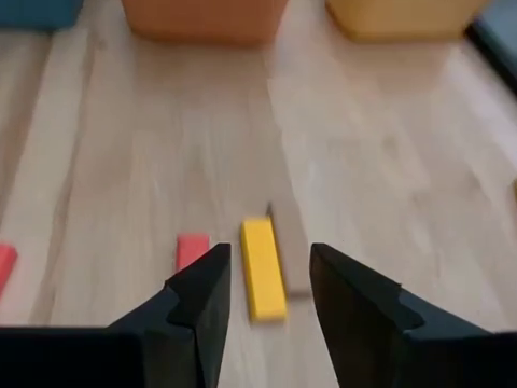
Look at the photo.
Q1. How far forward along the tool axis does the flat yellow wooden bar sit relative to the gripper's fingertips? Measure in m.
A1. 0.121 meters forward.

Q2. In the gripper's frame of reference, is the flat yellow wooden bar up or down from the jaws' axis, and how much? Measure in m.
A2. I'd say 0.080 meters down.

